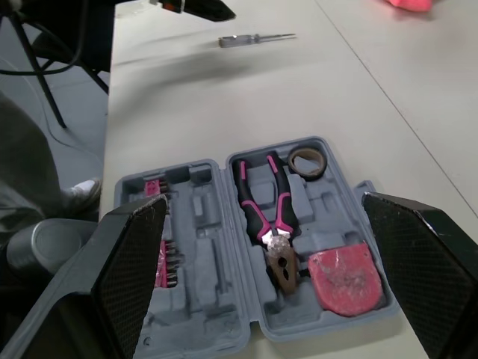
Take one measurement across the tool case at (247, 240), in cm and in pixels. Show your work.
True size ~ 18.7 cm
Endpoints: (230, 156), (268, 337)
Size in pixels = sqrt((268 - 230)**2 + (337 - 156)**2) = 185 px
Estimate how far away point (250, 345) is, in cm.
24.0
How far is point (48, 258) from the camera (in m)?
0.378
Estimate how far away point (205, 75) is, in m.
0.454
